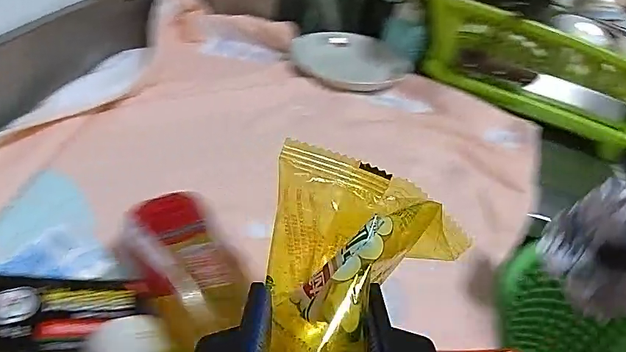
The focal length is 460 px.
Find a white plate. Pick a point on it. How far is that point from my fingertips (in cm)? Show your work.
Where the fingertips would meet: at (314, 301), depth: about 13.1 cm
White plate: at (350, 63), depth: about 69.7 cm
Ahead = object depth - fingertip depth = 69.7 - 13.1 = 56.6 cm
Right of the fingertips: about 5.5 cm
Down from the fingertips: about -22.4 cm
Straight-line distance = sqrt(ahead^2 + right^2 + down^2) = sqrt(56.6^2 + 5.5^2 + (-22.4)^2) = 61.1 cm
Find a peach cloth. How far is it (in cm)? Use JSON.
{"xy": [215, 103], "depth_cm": 54.9}
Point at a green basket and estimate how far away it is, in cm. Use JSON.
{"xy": [465, 26], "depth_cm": 60.0}
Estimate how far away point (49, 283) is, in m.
0.218
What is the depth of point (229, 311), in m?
0.238
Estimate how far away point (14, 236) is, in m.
0.320
